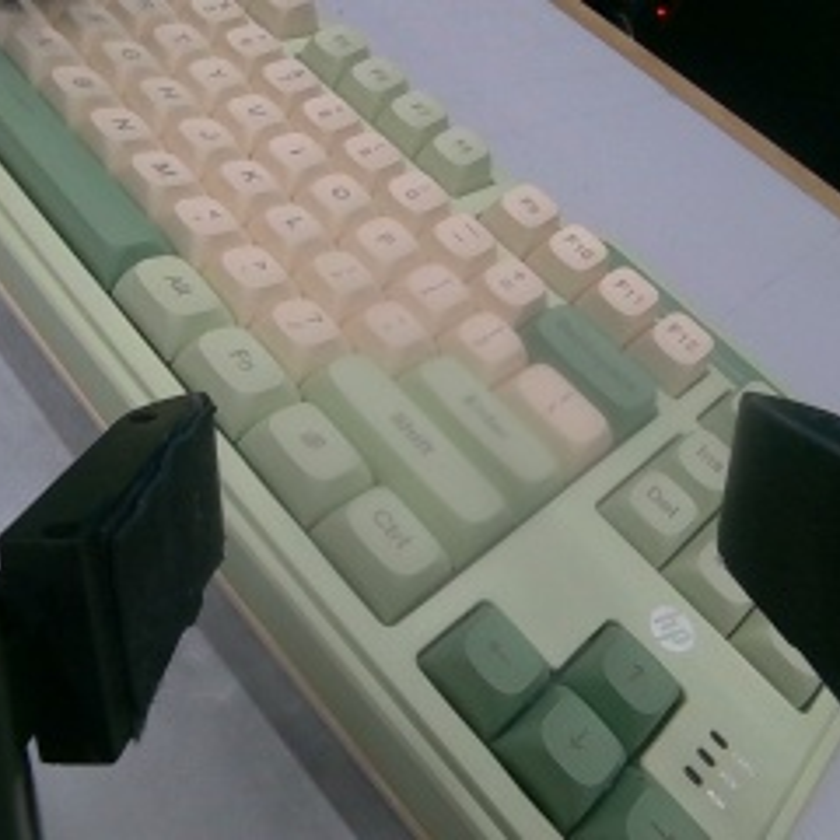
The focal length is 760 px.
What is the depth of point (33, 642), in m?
0.07
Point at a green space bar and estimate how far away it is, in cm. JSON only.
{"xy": [106, 229], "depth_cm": 16.6}
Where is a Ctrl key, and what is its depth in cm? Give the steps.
Position in the image: (383, 551)
Opposite edges: (346, 506), (422, 597)
Span in pixels = √((422 − 346)² + (597 − 506)²) = 119 px
True span ≈ 2.2 cm
Distance from the camera = focal length × true span / span in pixels = 760 × 2.2 / 119 = 14.1 cm
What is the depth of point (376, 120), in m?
0.23
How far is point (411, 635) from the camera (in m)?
0.14
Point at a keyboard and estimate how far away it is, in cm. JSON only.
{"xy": [257, 236], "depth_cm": 18.5}
